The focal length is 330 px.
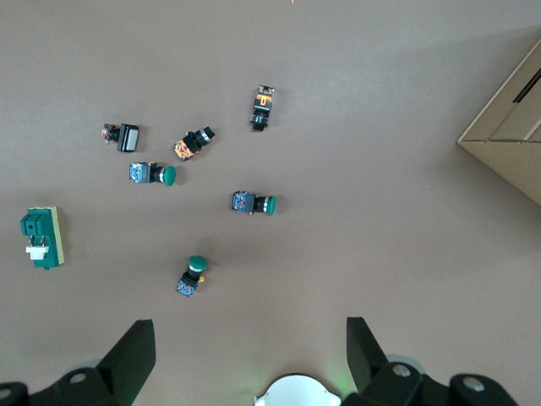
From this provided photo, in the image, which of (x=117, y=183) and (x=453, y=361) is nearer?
(x=117, y=183)

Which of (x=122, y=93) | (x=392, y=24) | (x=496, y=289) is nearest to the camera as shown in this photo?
(x=392, y=24)

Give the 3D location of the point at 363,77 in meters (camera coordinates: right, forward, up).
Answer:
(0.162, 0.582, 0.227)

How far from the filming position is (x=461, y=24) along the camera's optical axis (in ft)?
1.826

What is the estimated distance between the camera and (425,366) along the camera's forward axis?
2.267 feet

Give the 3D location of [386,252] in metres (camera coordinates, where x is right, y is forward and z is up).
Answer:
(0.226, 0.646, -0.095)

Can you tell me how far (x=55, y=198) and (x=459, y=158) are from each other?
2.595ft

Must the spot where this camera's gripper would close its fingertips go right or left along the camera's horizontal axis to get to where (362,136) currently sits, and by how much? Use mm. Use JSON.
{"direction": "right", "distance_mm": 176}

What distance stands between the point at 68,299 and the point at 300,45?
0.703m

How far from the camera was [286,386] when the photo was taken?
0.688 m

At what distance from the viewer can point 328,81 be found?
586 millimetres

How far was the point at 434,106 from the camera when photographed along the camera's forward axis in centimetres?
58.6

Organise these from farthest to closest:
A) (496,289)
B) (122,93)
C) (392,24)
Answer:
(496,289) > (122,93) > (392,24)

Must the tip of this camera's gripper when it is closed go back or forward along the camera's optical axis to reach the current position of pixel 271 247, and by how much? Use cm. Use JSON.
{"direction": "forward", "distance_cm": 49.1}

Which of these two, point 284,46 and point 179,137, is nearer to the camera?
point 284,46

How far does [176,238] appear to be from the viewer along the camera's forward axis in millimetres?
661

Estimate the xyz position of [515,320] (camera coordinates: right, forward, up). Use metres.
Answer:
(0.495, 0.661, -0.236)

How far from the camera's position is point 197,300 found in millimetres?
687

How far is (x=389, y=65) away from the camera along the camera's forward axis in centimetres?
57.6

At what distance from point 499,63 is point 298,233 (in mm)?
465

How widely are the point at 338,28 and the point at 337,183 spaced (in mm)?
274

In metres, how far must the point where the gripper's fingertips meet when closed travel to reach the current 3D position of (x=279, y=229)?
0.483

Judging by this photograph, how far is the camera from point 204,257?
0.666m

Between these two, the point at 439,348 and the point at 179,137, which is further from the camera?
the point at 439,348

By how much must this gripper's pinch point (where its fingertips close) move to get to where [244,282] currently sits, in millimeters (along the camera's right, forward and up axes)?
(-46, 509, -102)

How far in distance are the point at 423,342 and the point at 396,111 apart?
18.79 inches

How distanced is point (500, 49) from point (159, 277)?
30.22 inches
